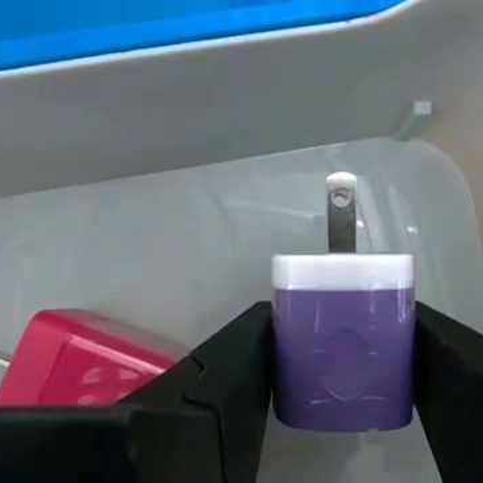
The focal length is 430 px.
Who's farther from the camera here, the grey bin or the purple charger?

the grey bin

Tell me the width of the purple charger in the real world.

2.7cm

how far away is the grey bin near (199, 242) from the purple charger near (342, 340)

5.7cm

